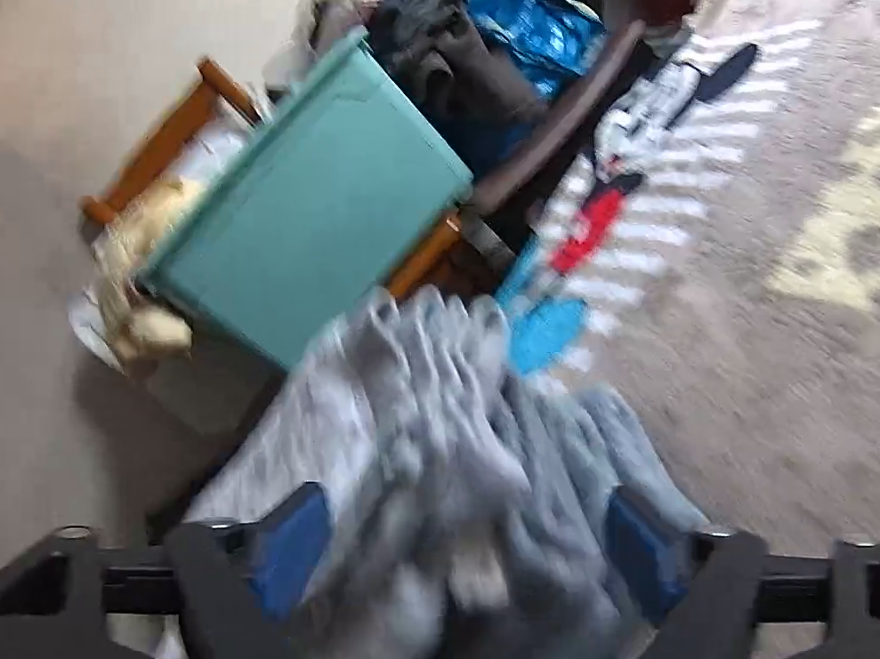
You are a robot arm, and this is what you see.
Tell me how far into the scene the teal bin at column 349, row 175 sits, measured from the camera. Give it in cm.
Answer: Approximately 90.7 cm
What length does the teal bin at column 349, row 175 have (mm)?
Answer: Approximately 431 mm
